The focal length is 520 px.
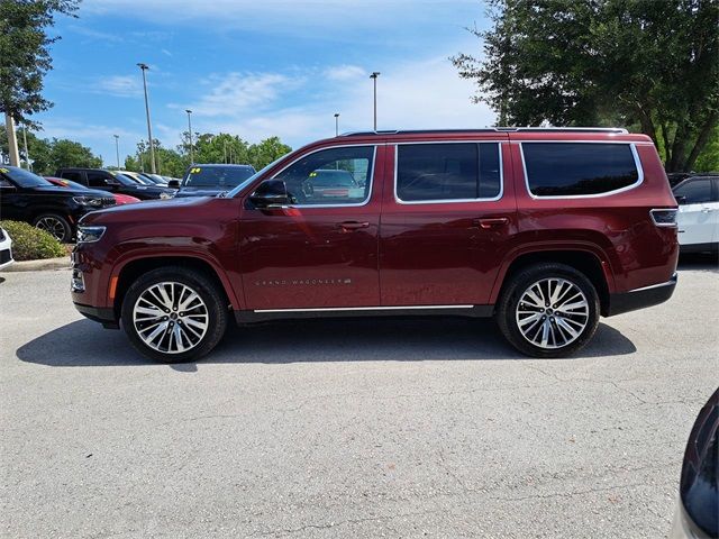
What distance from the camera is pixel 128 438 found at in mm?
3203

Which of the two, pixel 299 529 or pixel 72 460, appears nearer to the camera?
pixel 299 529

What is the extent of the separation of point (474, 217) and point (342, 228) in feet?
3.69

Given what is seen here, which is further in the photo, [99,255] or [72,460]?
[99,255]

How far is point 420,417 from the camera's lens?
3.42 metres

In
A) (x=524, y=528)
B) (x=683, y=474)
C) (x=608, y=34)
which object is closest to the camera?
(x=683, y=474)

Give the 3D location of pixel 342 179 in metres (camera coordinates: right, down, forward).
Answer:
(-0.15, -0.79, 4.52)

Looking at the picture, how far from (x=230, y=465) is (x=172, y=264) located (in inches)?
84.1

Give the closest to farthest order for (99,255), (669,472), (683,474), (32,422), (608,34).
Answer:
1. (683,474)
2. (669,472)
3. (32,422)
4. (99,255)
5. (608,34)

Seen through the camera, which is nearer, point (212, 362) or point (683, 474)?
point (683, 474)

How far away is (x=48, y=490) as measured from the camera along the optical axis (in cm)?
271

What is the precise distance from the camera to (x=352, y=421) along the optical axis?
338cm

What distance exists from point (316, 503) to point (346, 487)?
0.19m

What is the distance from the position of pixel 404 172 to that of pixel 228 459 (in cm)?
270

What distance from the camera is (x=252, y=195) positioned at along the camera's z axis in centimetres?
434

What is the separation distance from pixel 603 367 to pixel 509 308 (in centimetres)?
90

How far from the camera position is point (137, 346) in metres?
4.45

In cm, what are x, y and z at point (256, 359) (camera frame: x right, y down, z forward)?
(-90, 80, 454)

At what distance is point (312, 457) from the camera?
297cm

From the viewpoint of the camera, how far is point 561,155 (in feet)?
14.8

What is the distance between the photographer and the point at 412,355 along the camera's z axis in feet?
15.1

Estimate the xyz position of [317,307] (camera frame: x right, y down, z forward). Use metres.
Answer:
(-0.36, 0.33, 4.45)

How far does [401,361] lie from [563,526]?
2206 millimetres
